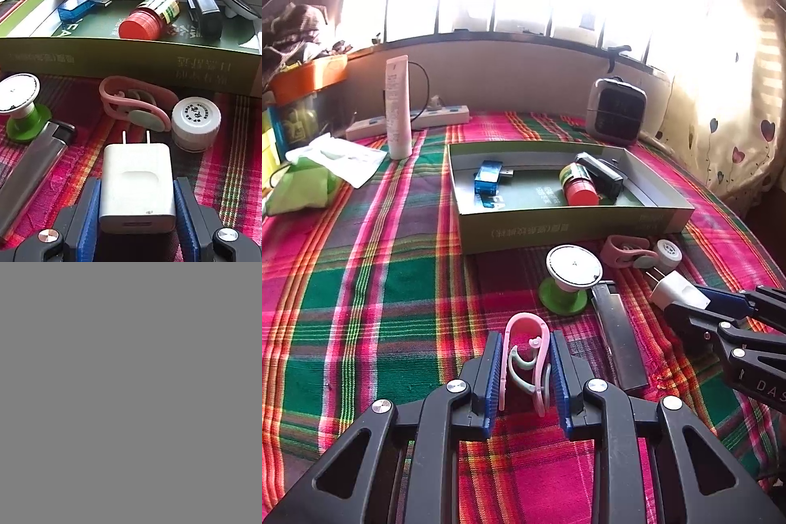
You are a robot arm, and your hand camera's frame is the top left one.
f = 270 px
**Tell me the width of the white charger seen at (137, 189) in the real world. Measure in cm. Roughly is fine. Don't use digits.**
Three centimetres

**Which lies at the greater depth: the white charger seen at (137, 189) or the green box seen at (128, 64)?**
The green box

